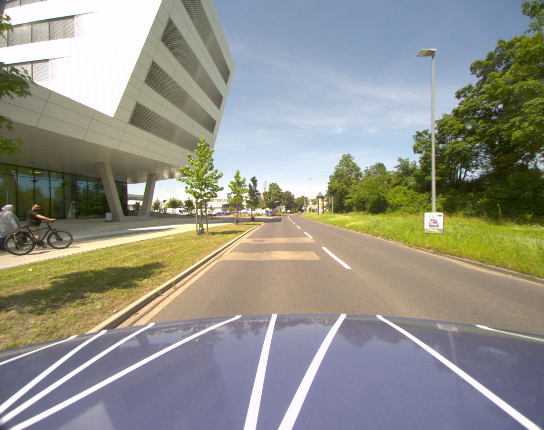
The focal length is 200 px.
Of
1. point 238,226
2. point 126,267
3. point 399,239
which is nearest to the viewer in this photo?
point 126,267

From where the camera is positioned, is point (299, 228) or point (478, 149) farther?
point (478, 149)

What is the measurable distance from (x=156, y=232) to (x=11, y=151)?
45.4 feet

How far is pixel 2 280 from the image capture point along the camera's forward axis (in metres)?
4.75

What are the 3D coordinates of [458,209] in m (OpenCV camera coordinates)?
(20.12, -0.64, 21.74)

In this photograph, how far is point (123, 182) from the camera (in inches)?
1328

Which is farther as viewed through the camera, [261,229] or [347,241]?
[261,229]

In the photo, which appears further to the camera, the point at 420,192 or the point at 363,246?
the point at 420,192

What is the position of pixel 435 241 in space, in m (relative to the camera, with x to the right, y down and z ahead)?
(6.46, 1.03, 7.98)

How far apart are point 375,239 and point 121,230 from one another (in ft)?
63.4

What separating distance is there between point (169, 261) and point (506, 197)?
26545mm

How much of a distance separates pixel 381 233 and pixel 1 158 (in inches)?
512

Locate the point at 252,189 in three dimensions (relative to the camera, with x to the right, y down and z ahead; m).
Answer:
(-2.72, -3.59, 29.14)

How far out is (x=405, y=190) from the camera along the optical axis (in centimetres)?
3472

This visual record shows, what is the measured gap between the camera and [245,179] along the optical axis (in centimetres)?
2058

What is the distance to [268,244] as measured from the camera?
9.81m

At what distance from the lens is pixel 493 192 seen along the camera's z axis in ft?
57.9

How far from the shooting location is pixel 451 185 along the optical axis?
26.1 metres

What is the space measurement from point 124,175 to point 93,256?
2740 centimetres

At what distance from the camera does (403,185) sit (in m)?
35.6

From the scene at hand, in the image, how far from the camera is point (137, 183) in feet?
117

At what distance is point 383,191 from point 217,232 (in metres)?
32.3

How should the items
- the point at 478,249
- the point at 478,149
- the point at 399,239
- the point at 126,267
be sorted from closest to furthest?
the point at 126,267 → the point at 478,249 → the point at 399,239 → the point at 478,149
